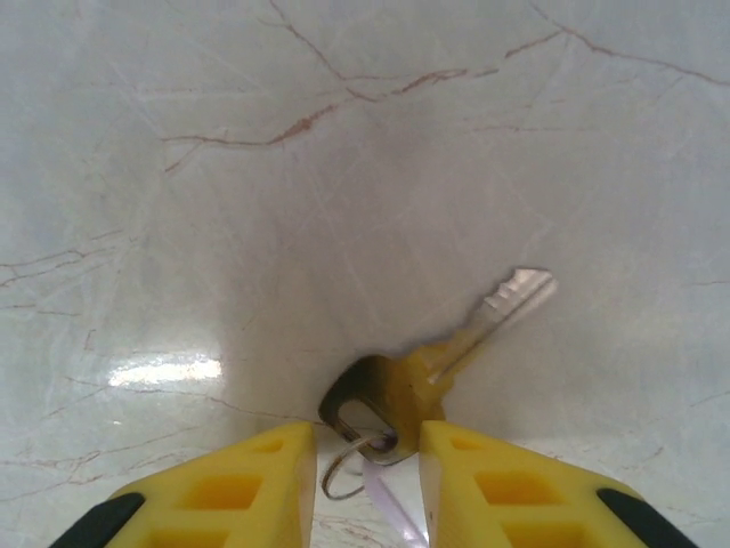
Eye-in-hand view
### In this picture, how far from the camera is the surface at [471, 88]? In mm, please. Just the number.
75

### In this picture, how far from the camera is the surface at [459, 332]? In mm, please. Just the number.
89

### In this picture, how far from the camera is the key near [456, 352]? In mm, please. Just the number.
91

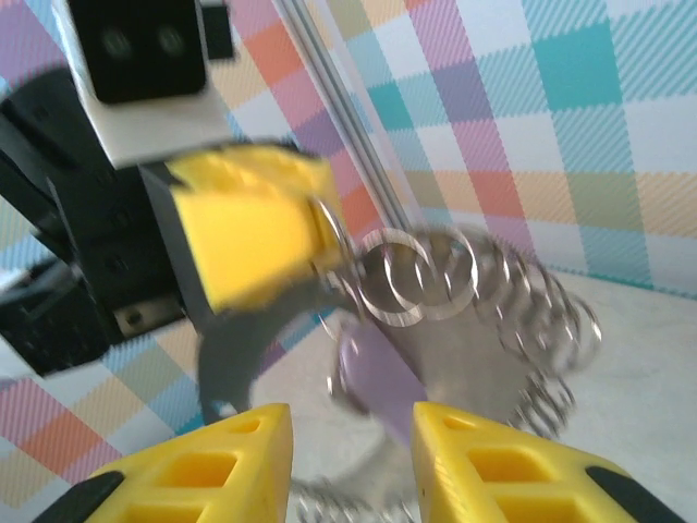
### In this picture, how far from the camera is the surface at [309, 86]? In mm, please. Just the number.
833

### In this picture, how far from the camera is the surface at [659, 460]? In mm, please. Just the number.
404

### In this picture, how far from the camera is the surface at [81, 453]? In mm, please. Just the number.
738

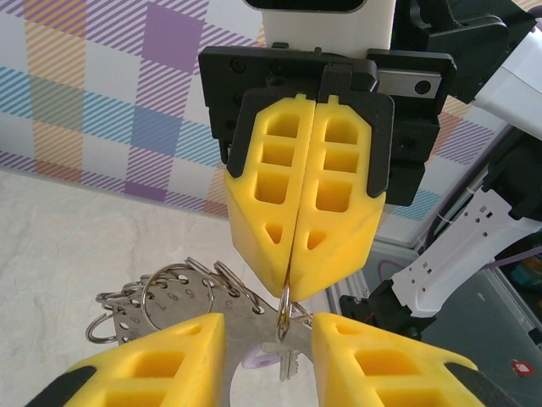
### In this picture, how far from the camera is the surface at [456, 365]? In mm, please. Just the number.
63

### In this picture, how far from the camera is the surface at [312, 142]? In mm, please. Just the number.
107

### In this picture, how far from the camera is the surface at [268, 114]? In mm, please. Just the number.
112

